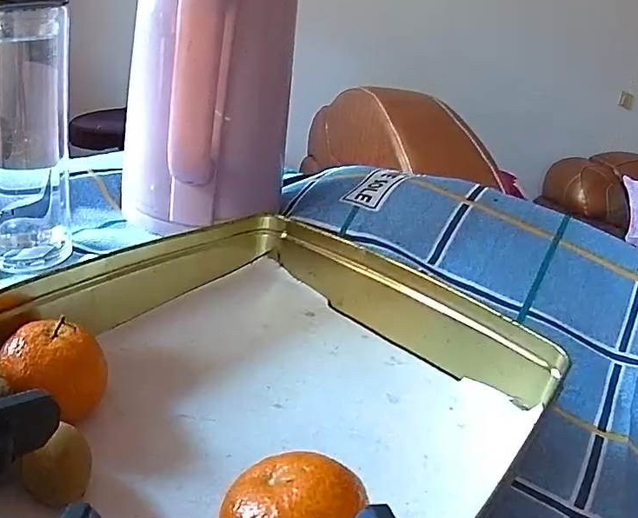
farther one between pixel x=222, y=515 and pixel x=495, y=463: pixel x=495, y=463
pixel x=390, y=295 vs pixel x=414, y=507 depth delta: 4.1 inches
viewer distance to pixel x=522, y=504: 8.1 inches
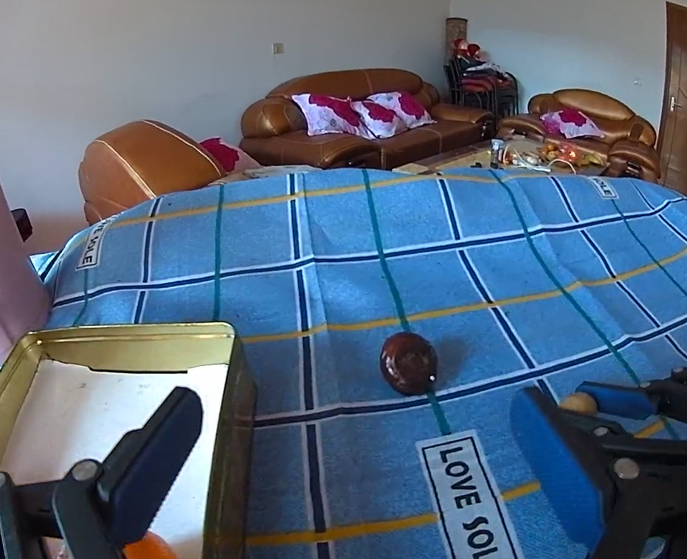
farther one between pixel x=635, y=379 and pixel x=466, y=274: pixel x=466, y=274
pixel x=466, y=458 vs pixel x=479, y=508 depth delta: 1.1 inches
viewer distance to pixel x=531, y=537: 5.3 inches
